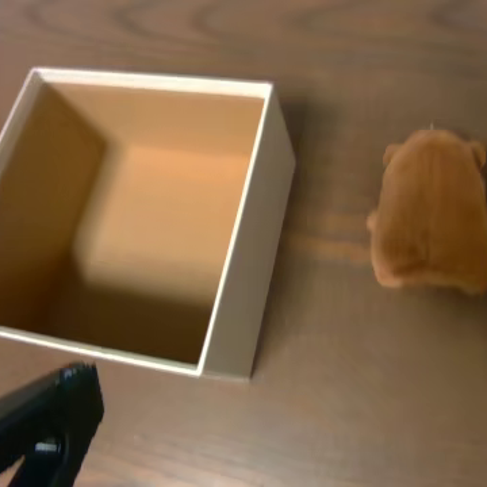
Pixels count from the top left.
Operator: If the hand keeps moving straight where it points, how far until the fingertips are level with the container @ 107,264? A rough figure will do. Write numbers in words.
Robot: twenty-five centimetres
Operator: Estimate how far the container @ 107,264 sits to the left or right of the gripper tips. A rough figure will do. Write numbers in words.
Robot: left seventeen centimetres
